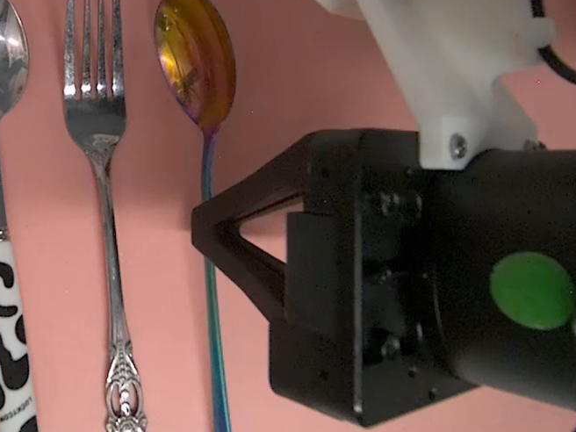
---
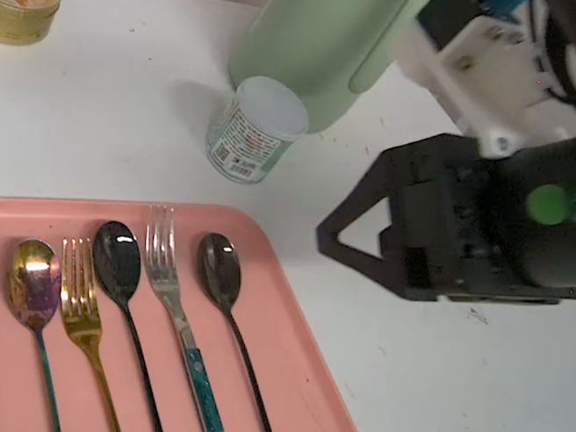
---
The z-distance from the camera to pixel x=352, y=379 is 52 centimetres.
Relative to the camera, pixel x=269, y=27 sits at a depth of 61 centimetres.
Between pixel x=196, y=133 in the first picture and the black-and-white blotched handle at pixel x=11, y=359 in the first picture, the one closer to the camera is the black-and-white blotched handle at pixel x=11, y=359 in the first picture.
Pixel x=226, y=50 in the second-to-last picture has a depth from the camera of 25 centimetres.
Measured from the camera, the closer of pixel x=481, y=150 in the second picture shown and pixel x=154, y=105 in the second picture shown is pixel x=481, y=150 in the second picture shown.
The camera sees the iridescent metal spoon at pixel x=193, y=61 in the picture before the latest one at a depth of 24 centimetres.
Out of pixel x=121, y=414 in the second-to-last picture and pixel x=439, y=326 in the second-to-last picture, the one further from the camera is pixel x=121, y=414 in the second-to-last picture.
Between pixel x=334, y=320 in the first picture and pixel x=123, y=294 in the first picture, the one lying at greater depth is pixel x=123, y=294 in the first picture.
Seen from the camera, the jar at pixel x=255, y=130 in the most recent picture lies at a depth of 53 centimetres.
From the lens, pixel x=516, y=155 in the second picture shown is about 31 centimetres away.
